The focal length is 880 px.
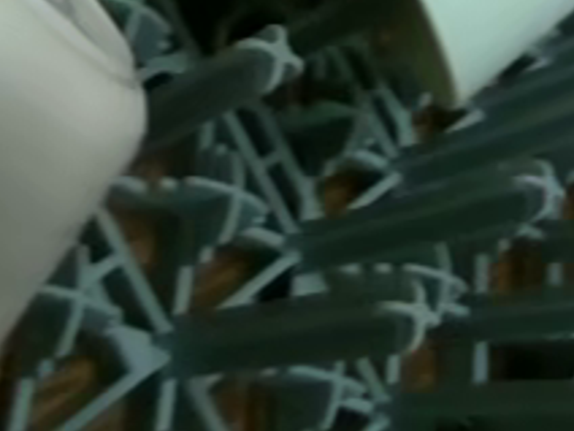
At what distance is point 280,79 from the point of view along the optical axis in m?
0.171

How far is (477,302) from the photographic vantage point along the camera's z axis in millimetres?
298

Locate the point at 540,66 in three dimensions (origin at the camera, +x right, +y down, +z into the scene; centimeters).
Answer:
(8.9, -5.5, 34.0)

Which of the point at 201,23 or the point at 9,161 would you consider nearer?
the point at 9,161

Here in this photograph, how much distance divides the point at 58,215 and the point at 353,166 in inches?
7.15

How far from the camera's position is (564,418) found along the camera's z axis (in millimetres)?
224

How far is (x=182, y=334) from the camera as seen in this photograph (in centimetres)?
21.9

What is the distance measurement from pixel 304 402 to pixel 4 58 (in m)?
0.164

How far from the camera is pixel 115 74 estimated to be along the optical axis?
0.377ft

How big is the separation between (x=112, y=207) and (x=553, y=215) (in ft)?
0.624

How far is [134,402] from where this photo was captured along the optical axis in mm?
218

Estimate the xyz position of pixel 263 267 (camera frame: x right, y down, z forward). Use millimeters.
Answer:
(-7, 14, 251)

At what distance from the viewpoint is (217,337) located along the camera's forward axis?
0.211 m

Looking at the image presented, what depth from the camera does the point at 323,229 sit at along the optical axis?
0.802ft

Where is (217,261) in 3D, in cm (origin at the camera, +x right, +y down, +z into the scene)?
(-2.0, 1.3, 24.6)

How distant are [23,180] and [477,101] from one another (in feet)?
0.796

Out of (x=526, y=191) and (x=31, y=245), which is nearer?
(x=31, y=245)

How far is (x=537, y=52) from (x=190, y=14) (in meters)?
0.154

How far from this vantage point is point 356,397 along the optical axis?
0.262 m

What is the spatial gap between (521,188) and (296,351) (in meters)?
0.058

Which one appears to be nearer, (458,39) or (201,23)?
(458,39)

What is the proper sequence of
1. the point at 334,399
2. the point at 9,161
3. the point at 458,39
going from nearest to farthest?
1. the point at 9,161
2. the point at 458,39
3. the point at 334,399

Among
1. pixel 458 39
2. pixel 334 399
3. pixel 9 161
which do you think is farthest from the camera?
pixel 334 399
